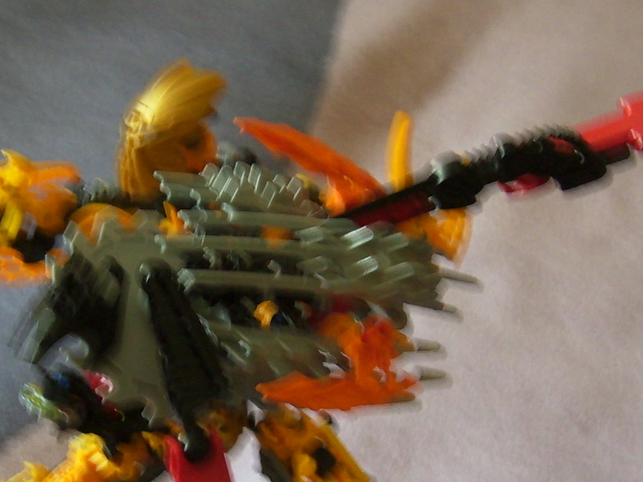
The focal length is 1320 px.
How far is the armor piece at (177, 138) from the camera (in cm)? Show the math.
Endpoints: (161, 70), (161, 198)
True span ≈ 4.5 cm
Span in pixels = 198 − 70 = 128 px
Distance from the camera = focal length × true span / span in pixels = 1320 × 4.5 / 128 = 46.4 cm
